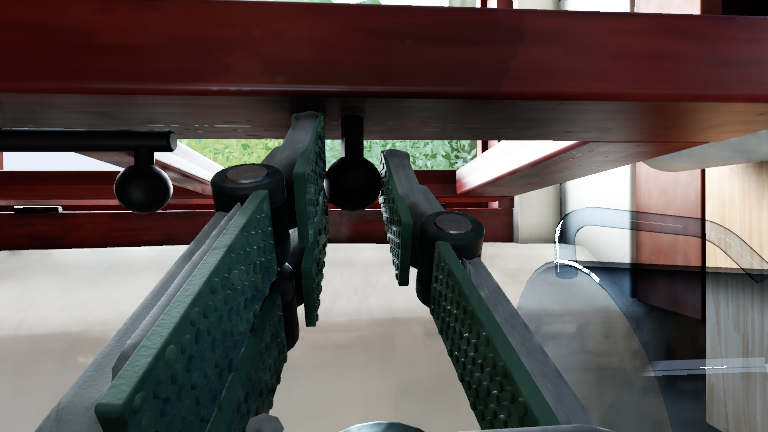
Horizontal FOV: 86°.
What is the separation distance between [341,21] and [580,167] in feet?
0.826

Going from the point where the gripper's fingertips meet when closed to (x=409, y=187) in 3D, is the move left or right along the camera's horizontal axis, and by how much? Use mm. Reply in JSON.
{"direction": "right", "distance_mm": 22}

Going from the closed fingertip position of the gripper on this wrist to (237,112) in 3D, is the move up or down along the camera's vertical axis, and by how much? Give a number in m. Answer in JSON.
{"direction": "up", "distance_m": 0.037}

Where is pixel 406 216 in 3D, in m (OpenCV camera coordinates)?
(0.007, 0.000, 0.134)

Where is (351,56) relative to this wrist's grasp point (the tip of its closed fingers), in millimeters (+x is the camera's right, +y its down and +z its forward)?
(0, -53, -16)

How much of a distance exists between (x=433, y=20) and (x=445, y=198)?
0.411 metres

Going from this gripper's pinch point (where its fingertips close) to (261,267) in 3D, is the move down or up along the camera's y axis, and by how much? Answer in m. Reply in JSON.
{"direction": "down", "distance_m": 0.021}

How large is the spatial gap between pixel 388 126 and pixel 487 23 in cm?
6.4

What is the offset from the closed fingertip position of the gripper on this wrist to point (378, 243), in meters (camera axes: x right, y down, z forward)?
(0.004, 0.049, 0.449)

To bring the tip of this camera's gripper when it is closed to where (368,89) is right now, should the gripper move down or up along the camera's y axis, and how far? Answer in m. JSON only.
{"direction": "up", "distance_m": 0.041}

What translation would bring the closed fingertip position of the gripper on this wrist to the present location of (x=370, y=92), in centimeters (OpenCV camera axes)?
(0.8, -4.0, -1.5)

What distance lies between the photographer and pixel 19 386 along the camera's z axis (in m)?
0.408

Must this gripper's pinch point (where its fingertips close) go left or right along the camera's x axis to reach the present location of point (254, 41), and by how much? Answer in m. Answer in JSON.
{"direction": "left", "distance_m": 0.036}

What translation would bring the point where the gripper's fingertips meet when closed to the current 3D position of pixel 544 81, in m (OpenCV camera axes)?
(0.077, -0.046, -0.010)

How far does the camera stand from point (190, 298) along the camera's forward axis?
7.0 centimetres

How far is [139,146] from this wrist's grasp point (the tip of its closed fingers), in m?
0.094

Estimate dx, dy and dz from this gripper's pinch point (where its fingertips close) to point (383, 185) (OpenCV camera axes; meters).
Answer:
(0.013, -0.005, 0.002)

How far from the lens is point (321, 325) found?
0.436 metres

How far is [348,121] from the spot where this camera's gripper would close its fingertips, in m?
0.035

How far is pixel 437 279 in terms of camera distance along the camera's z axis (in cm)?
12.1
